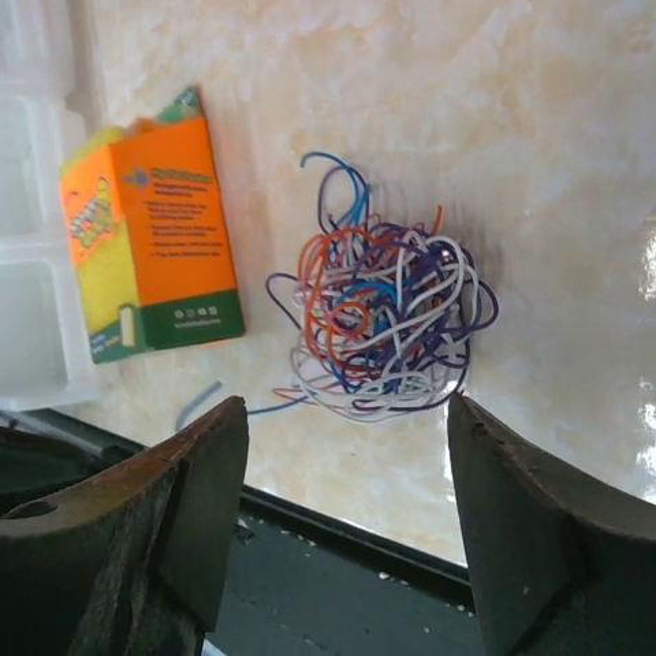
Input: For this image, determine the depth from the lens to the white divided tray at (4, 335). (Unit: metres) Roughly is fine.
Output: 0.50 m.
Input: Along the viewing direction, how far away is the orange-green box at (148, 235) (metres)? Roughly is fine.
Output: 0.29 m.
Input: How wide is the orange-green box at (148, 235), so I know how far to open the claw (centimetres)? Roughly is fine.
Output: 9 cm.
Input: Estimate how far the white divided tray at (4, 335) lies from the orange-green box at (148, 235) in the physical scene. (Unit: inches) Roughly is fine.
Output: 12 in.
